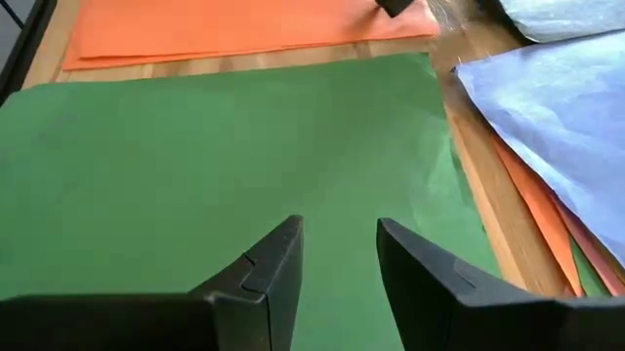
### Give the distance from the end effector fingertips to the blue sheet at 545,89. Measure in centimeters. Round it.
23 cm

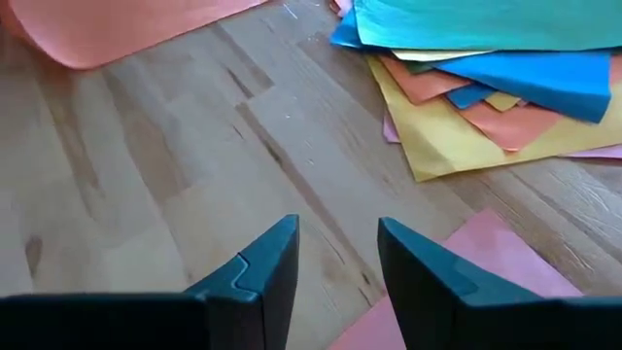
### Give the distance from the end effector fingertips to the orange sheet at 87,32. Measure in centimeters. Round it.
36 cm

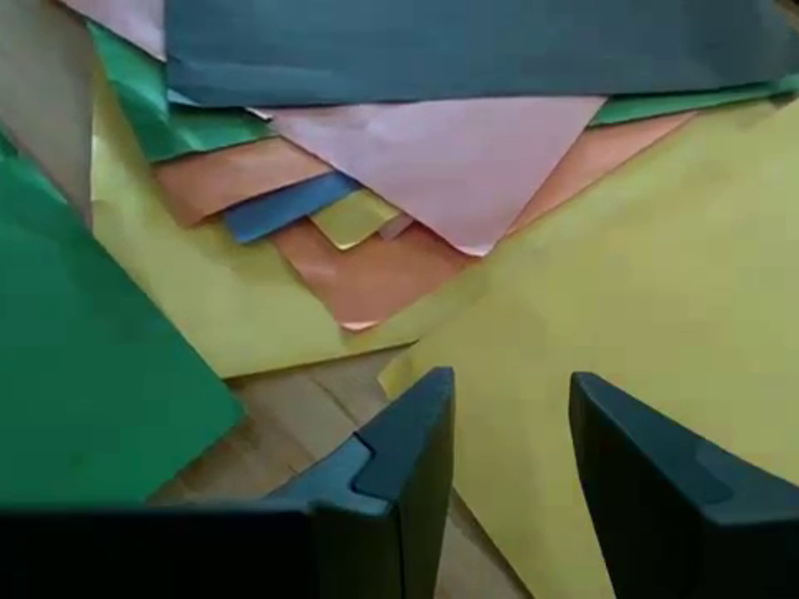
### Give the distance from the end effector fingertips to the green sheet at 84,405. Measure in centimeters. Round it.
12 cm

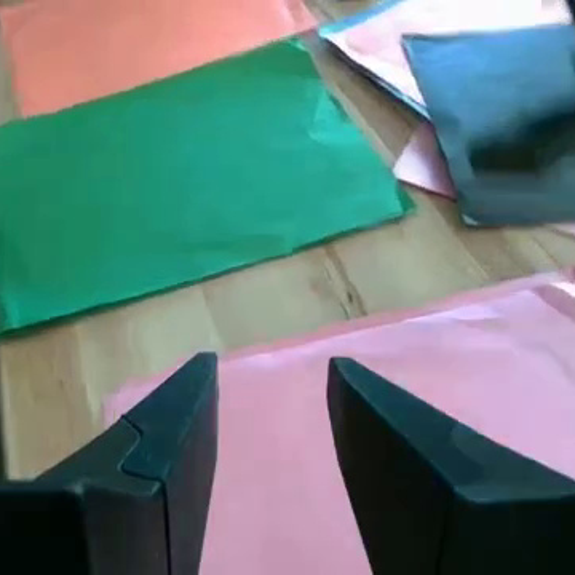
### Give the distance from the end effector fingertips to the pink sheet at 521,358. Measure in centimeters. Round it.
25 cm

